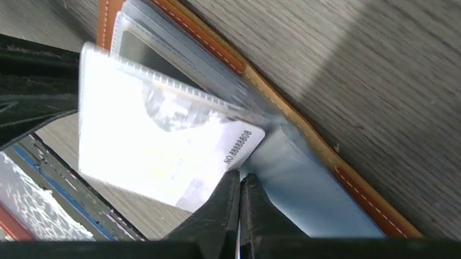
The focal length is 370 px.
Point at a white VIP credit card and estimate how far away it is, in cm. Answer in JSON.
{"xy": [165, 136], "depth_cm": 13.6}
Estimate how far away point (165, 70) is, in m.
0.125
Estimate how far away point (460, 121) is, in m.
0.090
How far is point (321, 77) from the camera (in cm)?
10.6
